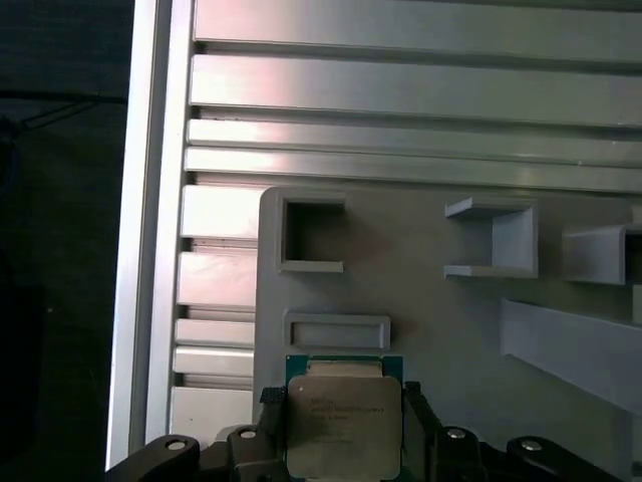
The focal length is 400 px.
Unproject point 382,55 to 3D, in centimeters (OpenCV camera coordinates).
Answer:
(3.9, -11.5, 24.1)

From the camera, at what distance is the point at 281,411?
13.8 cm

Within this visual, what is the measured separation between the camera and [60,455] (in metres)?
1.079

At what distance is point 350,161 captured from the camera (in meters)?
0.238

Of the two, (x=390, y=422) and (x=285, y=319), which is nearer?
(x=390, y=422)

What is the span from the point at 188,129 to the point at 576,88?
0.237m

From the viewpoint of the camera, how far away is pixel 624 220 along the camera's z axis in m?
0.231

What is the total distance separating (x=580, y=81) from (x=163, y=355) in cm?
30.0

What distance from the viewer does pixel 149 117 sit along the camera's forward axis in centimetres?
23.9

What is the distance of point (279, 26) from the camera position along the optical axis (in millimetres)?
241

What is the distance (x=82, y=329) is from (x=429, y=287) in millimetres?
1137

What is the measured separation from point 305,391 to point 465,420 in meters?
0.126

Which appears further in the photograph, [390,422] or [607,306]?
[607,306]

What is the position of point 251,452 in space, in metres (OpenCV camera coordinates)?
(-0.017, 0.052, 0.100)

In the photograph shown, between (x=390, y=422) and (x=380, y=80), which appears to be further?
(x=380, y=80)

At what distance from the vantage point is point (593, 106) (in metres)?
0.239

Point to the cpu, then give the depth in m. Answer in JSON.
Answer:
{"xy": [343, 433], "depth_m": 0.147}

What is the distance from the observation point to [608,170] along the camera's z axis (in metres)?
0.237

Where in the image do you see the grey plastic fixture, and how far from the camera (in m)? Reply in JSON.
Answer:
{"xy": [431, 321], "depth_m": 0.227}
